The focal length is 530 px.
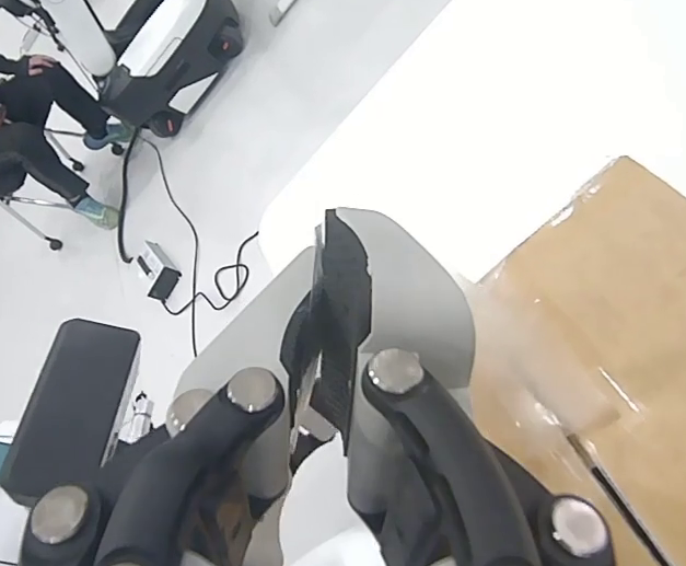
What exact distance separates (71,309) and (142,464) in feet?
8.37

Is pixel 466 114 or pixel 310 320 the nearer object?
pixel 310 320

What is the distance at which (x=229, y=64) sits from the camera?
6.832ft

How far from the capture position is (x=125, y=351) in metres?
0.20

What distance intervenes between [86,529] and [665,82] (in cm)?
52.0

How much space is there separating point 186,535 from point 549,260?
0.26 meters

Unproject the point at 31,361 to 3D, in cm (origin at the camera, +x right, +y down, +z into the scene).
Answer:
(-147.3, 37.2, 242.2)

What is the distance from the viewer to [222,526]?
0.08 m

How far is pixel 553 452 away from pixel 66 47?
90.81 inches

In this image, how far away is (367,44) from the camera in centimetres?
163.4

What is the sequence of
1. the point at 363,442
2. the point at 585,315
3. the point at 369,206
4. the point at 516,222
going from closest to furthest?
1. the point at 363,442
2. the point at 585,315
3. the point at 516,222
4. the point at 369,206

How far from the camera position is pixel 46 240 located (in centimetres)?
259.7

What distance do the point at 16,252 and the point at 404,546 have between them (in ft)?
11.10

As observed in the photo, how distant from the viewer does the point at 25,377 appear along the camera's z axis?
2406 millimetres

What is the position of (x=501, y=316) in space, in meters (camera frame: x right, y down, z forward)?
(0.089, 0.019, 0.301)

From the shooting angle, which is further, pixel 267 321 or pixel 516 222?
pixel 516 222

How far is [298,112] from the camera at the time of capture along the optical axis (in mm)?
1740

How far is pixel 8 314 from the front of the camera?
8.925 feet

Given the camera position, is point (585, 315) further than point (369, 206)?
No

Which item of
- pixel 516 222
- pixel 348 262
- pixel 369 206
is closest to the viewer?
pixel 348 262

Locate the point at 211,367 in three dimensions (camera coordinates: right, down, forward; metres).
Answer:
(-0.024, 0.015, 0.094)

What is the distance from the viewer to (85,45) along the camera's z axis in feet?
6.36

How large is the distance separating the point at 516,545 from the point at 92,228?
104.50 inches
